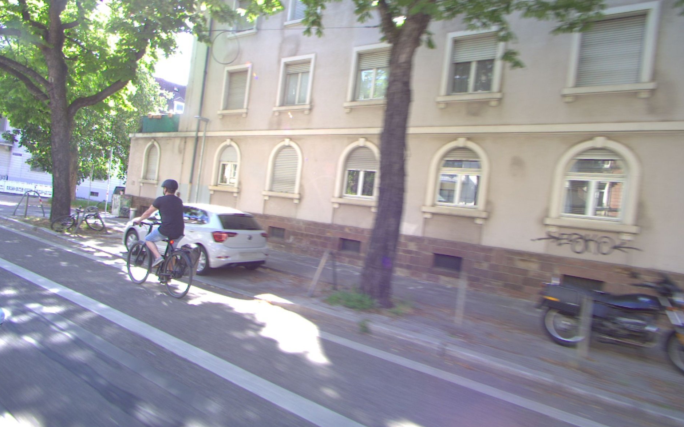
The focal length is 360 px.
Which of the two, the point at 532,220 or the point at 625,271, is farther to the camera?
the point at 532,220

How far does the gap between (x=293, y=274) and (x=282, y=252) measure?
390 cm

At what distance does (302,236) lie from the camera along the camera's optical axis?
12186 mm

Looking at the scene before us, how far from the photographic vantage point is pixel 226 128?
14.6 metres

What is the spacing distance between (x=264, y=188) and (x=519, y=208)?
28.0 ft

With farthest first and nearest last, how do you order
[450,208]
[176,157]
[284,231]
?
1. [176,157]
2. [284,231]
3. [450,208]

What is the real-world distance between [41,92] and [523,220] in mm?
16062

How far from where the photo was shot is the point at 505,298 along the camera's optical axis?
28.6 feet

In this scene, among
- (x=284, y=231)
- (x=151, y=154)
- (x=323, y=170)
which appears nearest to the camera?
(x=323, y=170)

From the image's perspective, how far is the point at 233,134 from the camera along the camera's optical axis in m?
14.3

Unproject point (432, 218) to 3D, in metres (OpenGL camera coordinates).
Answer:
(2.53, -0.13, -10.04)

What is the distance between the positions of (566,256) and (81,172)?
1261 inches

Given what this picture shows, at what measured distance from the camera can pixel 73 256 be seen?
8075 mm

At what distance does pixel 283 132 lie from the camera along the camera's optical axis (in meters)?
13.0

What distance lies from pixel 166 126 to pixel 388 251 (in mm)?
14921

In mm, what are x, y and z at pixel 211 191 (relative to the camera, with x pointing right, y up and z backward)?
(-5368, 883, -14782)

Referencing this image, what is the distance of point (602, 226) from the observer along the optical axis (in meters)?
7.96

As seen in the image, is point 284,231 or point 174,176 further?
point 174,176

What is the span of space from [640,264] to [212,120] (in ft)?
48.5

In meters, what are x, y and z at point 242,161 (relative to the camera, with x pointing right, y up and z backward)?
(-3.89, 1.96, -14.02)

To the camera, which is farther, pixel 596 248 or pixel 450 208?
pixel 450 208

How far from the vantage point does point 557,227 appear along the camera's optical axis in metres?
8.43

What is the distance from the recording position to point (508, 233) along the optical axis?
9.00 metres
